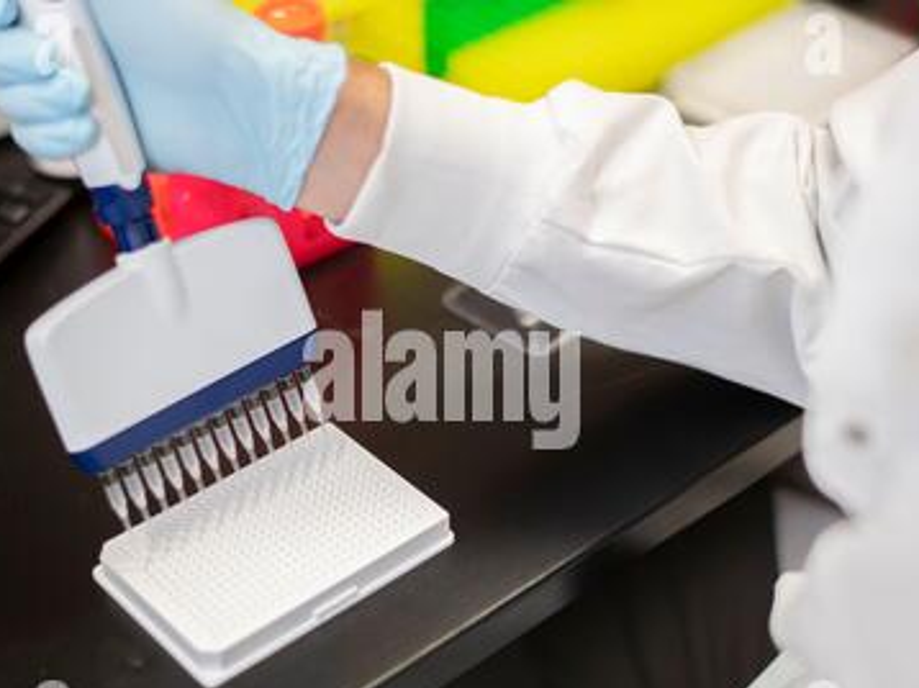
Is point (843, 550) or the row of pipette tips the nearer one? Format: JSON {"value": "point (843, 550)"}
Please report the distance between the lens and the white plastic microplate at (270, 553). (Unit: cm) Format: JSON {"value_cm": 80.6}
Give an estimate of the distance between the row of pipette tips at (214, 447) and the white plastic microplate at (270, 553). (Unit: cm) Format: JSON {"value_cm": 5.7}
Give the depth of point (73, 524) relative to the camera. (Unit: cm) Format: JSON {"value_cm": 83.4}
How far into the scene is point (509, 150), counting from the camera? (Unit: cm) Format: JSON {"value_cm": 83.4}
